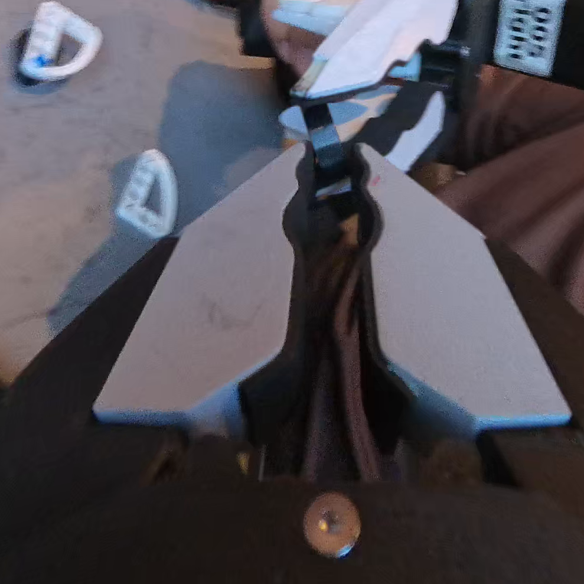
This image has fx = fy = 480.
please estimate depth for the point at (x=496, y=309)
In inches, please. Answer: 3.1 in
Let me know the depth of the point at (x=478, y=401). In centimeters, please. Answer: 6.8 cm
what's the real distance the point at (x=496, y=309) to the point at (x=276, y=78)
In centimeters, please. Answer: 30.2 cm
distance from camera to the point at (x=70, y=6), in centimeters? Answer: 21.2 cm
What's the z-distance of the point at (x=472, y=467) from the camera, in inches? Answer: 2.4 in
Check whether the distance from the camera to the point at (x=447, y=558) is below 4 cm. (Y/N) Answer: N
